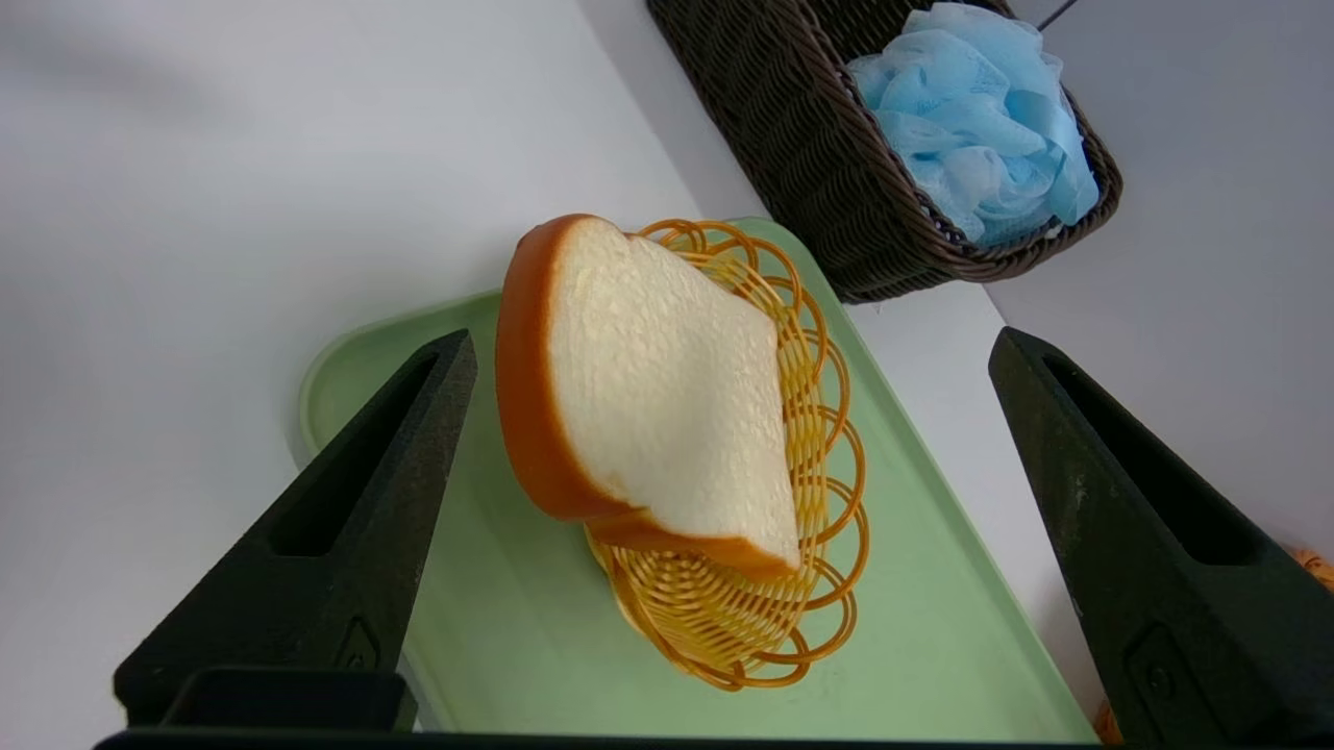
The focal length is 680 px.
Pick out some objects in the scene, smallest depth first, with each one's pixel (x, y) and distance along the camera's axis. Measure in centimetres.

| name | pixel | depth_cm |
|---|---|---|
| bread slice | [639, 399] | 20.4 |
| green tray | [515, 626] | 23.8 |
| yellow wicker basket | [723, 628] | 24.6 |
| brown wicker basket | [772, 76] | 33.7 |

